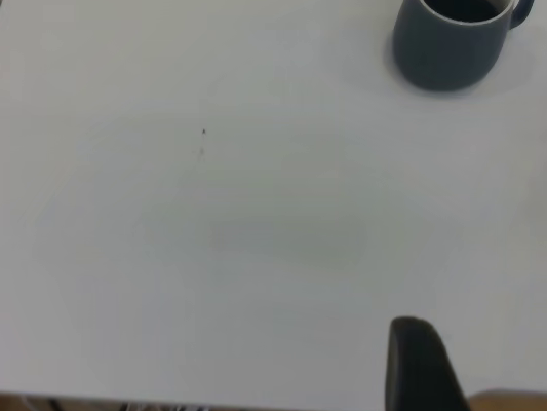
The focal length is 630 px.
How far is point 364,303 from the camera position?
47.9 cm

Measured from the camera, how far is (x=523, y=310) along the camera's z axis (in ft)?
1.553

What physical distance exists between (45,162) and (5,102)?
0.077 meters

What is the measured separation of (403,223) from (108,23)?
1.106 feet

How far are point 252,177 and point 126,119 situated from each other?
0.127 meters

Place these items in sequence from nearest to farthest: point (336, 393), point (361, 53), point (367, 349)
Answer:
point (367, 349) < point (336, 393) < point (361, 53)

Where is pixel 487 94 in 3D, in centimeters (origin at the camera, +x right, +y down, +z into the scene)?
(19.0, -9.9, 56.0)

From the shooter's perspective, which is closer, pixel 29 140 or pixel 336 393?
pixel 336 393

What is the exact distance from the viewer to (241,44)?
0.592m

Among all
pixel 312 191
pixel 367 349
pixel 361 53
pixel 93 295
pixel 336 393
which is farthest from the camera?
pixel 361 53

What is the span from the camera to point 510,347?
18.18 inches

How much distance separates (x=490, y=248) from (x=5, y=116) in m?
0.427

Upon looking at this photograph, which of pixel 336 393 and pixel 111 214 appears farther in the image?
pixel 111 214

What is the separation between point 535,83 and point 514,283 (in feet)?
0.629

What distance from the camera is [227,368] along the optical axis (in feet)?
1.512

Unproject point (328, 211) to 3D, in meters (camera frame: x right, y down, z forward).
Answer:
(0.045, 0.005, 0.514)

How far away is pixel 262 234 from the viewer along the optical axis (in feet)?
1.660

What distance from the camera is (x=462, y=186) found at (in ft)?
1.707

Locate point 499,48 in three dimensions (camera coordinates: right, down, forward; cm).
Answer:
(19.2, -13.3, 54.0)

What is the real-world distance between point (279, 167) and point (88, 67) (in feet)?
0.672

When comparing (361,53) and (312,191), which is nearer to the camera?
(312,191)

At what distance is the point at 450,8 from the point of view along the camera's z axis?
0.561m

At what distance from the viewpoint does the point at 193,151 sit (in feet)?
1.779
